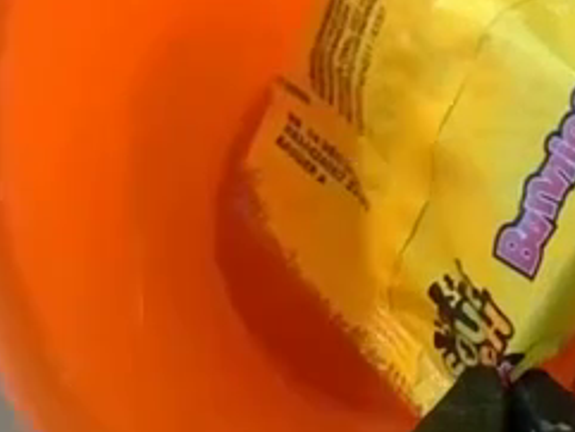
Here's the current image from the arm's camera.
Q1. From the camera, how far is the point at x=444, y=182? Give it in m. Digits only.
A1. 0.108

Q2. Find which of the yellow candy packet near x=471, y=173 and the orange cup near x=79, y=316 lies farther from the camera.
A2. orange cup

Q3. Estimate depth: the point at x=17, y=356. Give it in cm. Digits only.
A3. 11.5

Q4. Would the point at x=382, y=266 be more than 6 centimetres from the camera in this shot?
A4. yep

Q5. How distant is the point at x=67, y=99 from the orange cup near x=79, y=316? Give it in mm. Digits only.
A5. 33

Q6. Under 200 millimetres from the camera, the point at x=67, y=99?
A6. yep

